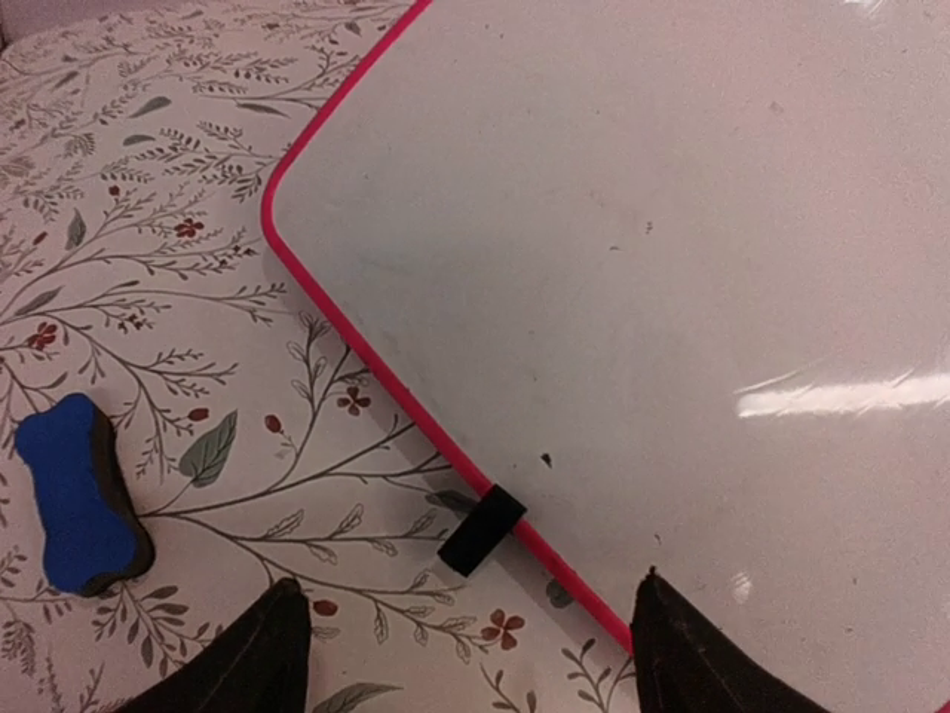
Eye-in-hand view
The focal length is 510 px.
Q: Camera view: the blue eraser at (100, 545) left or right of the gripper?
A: Left, that's it.
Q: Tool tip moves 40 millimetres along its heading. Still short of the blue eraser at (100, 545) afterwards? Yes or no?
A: no
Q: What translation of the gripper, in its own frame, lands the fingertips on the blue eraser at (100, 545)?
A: It's 122 millimetres to the left, 25 millimetres down and 24 millimetres forward in the gripper's frame.
